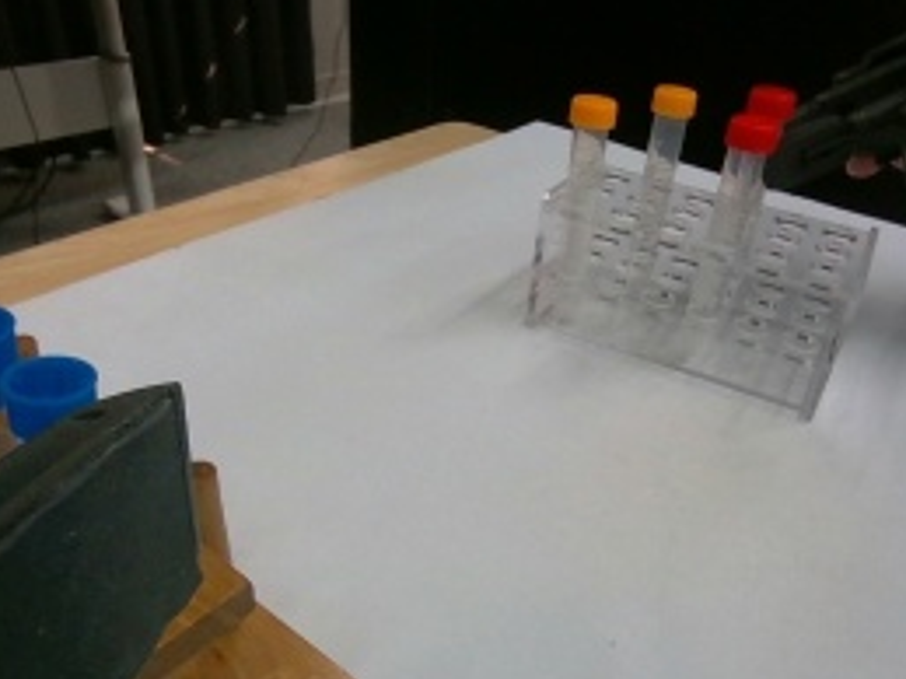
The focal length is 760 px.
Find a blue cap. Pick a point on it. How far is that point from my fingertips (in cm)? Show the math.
Where the fingertips would meet: at (557, 436), depth: about 11.4 cm
Blue cap: at (47, 383), depth: about 14.6 cm
Forward = object depth - fingertip depth = 14.6 - 11.4 = 3.2 cm
Right of the fingertips: about -9.6 cm
Down from the fingertips: about -0.8 cm
Total distance = sqrt(forward^2 + right^2 + down^2) = sqrt(3.2^2 + (-9.6)^2 + (-0.8)^2) = 10.2 cm
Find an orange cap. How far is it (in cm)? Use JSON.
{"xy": [592, 110], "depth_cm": 35.1}
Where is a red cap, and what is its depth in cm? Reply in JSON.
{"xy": [753, 131], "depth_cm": 32.1}
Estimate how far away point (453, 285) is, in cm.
44.7
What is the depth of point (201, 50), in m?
2.248
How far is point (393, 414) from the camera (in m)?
0.343
